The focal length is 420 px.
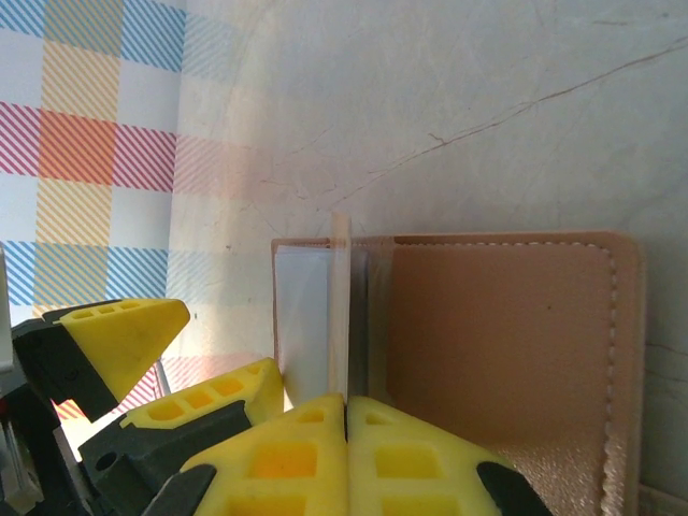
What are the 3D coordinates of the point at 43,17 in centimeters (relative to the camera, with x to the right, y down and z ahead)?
(-37.4, -30.6, 53.1)

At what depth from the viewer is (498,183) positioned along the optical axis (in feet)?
0.321

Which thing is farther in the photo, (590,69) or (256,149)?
(256,149)

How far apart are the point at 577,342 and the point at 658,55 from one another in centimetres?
5.0

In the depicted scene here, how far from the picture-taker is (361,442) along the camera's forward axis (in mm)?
70

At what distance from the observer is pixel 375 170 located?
143 mm

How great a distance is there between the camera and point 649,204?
0.070 m

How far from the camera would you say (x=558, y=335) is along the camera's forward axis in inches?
3.09

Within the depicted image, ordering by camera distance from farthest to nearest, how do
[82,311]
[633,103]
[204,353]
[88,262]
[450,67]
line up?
[88,262]
[204,353]
[82,311]
[450,67]
[633,103]

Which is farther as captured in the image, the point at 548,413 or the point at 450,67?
the point at 450,67

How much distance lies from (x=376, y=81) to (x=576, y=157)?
0.083m

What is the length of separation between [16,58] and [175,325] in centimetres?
50.3

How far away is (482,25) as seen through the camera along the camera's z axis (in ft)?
0.343

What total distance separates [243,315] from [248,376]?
0.343 feet

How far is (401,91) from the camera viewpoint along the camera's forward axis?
13.3cm

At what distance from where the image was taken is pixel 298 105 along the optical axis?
0.672 ft

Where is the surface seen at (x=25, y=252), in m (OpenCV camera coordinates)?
(-0.417, -0.010, 0.556)

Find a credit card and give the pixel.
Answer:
(341, 312)
